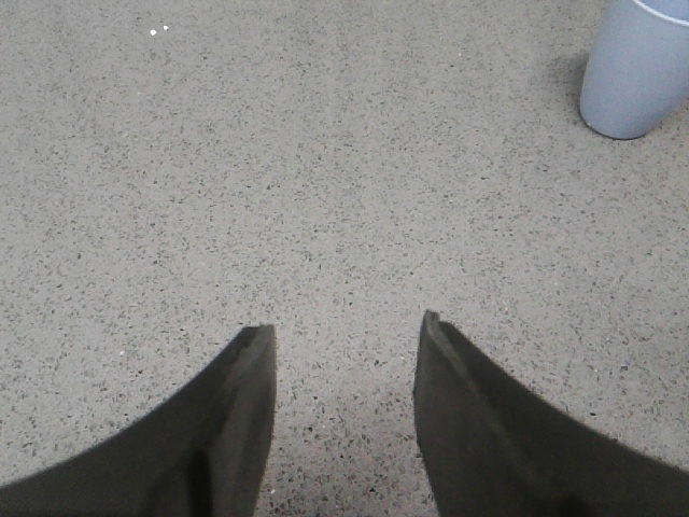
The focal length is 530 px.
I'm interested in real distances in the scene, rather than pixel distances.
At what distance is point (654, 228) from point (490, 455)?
1.076 feet

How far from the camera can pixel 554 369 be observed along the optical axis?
11.66 inches

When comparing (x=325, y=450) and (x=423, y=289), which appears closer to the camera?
(x=325, y=450)

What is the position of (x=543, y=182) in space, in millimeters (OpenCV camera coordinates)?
(138, -36, 369)

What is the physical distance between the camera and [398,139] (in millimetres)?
391

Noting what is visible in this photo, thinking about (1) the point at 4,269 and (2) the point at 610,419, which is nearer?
(2) the point at 610,419

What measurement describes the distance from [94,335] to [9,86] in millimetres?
243

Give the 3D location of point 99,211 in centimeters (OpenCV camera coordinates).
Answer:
(-16.4, -1.5, 35.5)

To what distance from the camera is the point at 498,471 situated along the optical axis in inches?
2.90

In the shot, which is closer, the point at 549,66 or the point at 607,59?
the point at 607,59

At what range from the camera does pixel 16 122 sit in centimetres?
40.1

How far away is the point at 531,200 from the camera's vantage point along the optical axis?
1.182 feet

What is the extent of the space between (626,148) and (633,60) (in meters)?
0.07

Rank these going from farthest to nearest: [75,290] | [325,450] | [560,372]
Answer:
[75,290] → [560,372] → [325,450]

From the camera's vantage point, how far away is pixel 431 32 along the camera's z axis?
0.46 metres

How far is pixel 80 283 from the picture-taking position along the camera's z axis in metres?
0.33

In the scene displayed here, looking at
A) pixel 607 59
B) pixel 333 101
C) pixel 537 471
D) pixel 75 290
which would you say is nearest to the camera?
pixel 537 471

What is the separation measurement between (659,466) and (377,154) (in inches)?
13.01

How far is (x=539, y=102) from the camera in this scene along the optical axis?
41.2cm

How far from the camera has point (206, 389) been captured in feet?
0.28

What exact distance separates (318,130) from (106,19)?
0.23 metres

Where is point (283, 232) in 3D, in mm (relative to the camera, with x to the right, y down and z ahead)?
(-41, -2, 347)

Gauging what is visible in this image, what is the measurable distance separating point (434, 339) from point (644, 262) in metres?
0.28
